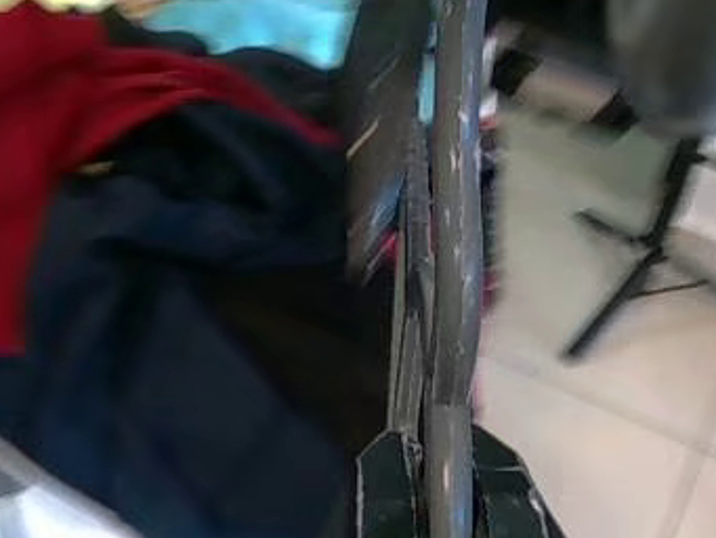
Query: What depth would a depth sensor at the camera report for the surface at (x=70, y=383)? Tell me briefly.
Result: Maybe 30.2 cm.
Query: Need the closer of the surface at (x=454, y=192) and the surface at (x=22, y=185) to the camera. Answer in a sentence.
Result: It looks like the surface at (x=454, y=192) is nearer.
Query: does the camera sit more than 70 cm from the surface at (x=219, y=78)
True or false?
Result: False.
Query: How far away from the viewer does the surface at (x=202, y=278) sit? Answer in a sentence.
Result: The depth is 31.7 cm.
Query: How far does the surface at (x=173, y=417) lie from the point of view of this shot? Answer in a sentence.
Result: It's 31.4 cm away.
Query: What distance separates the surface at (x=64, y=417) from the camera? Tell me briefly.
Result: Looks like 30.3 cm.
